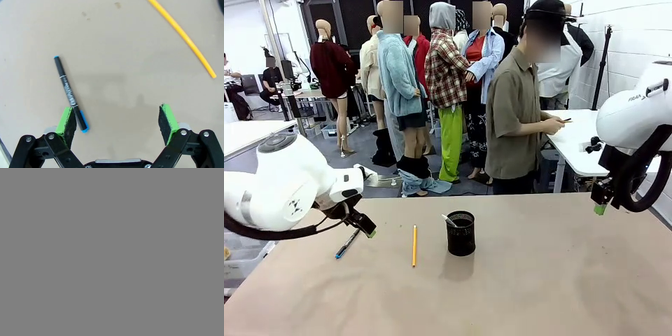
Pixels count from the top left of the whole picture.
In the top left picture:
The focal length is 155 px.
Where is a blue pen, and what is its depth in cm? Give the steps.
Pixel: (68, 93)
Opposite edges: (54, 56), (86, 132)
Span in the image = √((86 − 54)² + (132 − 56)²) = 82 px
Actual span ≈ 13.4 cm
Distance from the camera = focal length × actual span / span in the image = 155 × 13.4 / 82 = 25.3 cm
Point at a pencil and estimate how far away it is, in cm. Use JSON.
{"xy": [179, 31], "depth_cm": 22.5}
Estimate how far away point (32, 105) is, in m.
0.253
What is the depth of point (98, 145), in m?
0.238
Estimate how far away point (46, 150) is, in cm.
9.0
